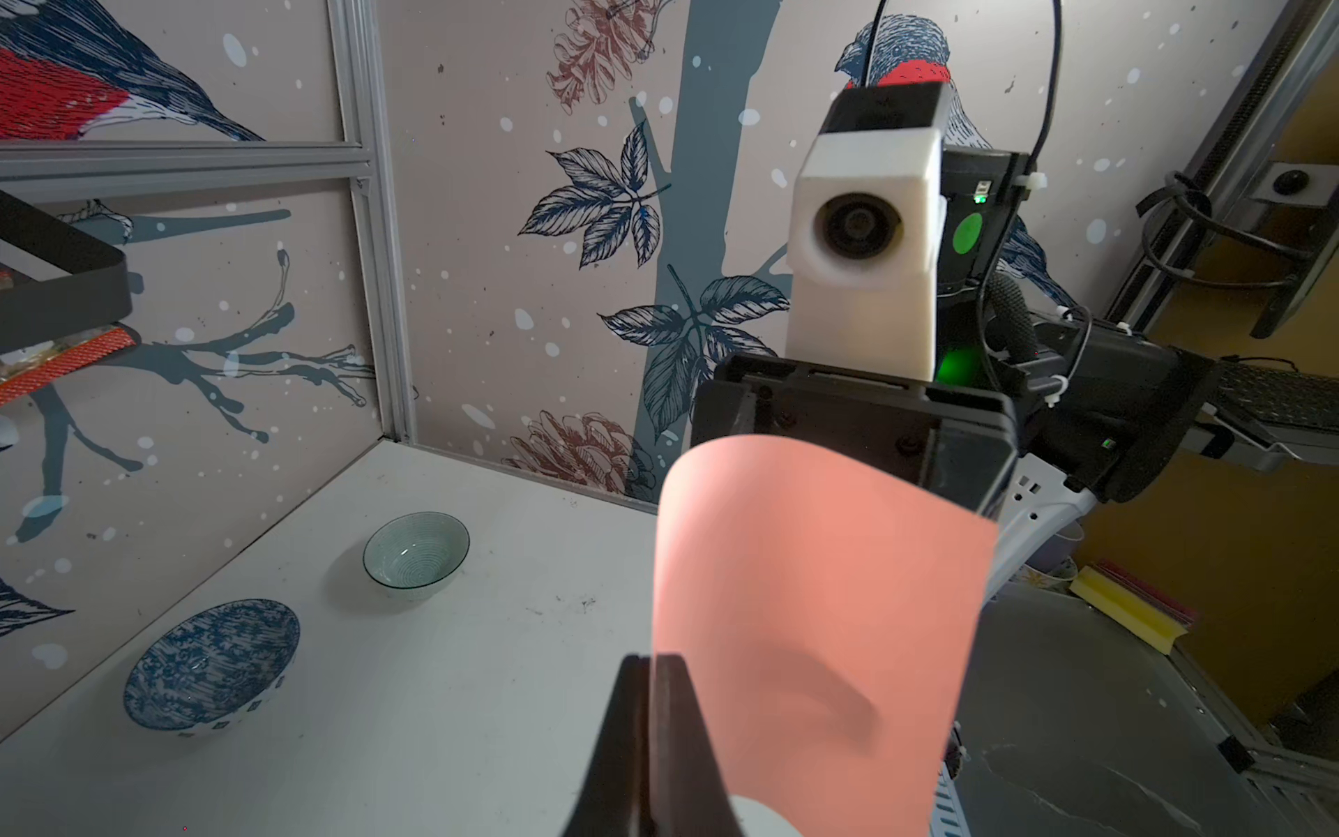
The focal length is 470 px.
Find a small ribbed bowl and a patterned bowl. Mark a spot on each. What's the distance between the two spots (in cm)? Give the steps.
Small ribbed bowl: at (415, 550), depth ~ 59.5 cm
Patterned bowl: at (206, 675), depth ~ 44.8 cm
Gap in the image plane ~ 14.2 cm
Depth gap = 59.5 - 44.8 = 14.7 cm
Straight-line distance = sqrt(gap in the image plane**2 + depth gap**2) = sqrt(14.2**2 + 14.7**2) = 20.4 cm
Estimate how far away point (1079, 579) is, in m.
0.763
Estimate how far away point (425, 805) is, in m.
0.407
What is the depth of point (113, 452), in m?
0.472
